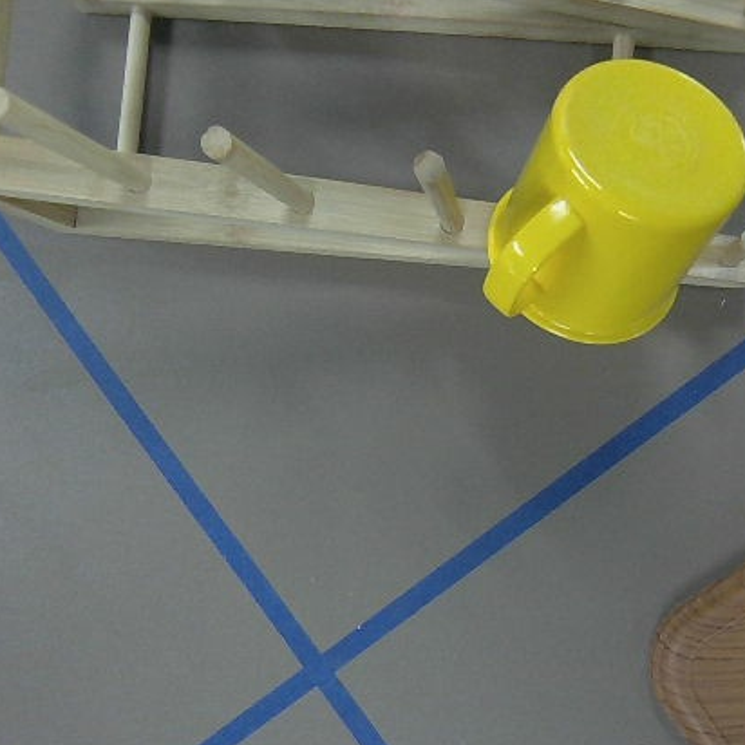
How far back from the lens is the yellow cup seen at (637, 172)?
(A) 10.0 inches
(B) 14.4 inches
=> A
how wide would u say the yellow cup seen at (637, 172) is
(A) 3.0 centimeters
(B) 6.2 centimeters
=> B
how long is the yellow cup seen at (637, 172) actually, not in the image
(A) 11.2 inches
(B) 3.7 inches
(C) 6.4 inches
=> B
